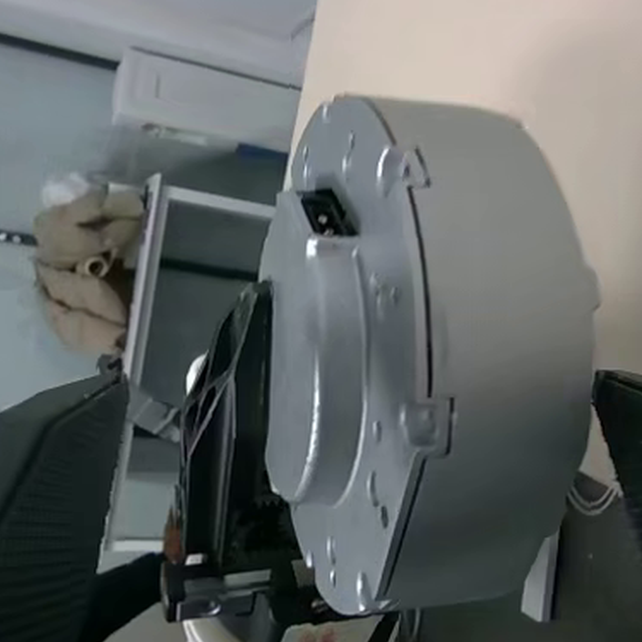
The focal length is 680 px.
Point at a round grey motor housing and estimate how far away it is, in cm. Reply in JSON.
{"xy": [432, 350], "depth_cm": 7.9}
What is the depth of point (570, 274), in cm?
8.6
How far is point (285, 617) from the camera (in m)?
0.155
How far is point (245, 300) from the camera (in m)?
0.140
